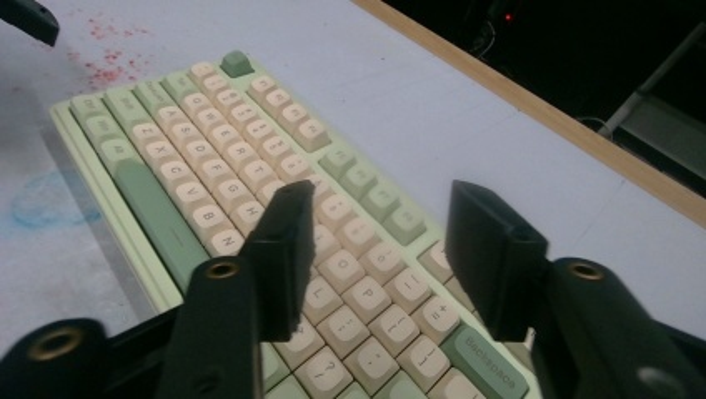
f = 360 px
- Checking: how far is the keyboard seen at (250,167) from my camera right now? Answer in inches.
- 8.2 inches
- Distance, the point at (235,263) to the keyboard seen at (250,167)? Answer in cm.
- 14.5 centimetres
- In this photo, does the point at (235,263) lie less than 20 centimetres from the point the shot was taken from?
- Yes
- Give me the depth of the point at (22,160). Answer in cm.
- 21.8 centimetres
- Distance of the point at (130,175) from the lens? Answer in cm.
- 19.2 centimetres
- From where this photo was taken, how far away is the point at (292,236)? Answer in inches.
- 3.0 inches
